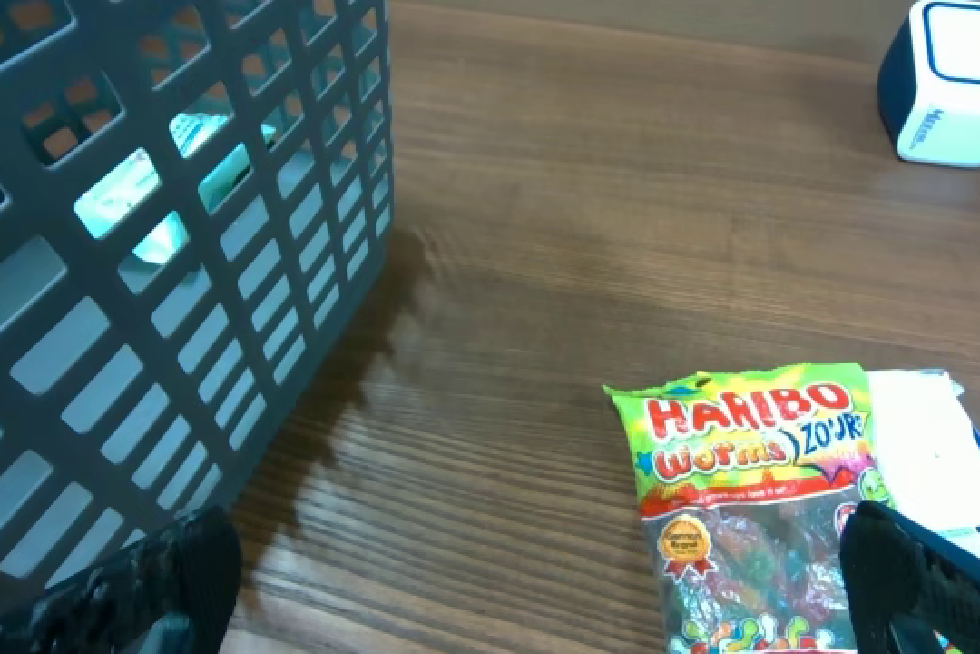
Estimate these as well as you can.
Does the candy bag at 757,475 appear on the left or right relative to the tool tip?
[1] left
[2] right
2
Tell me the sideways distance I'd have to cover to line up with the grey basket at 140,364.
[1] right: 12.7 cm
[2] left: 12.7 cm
2
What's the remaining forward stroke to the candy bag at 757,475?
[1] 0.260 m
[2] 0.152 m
2
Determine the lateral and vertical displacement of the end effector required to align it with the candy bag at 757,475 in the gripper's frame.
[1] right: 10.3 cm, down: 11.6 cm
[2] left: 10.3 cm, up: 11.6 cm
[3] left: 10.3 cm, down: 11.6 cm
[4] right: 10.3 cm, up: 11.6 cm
1
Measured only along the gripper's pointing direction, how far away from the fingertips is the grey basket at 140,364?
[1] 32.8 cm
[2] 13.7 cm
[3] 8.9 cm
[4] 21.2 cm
3
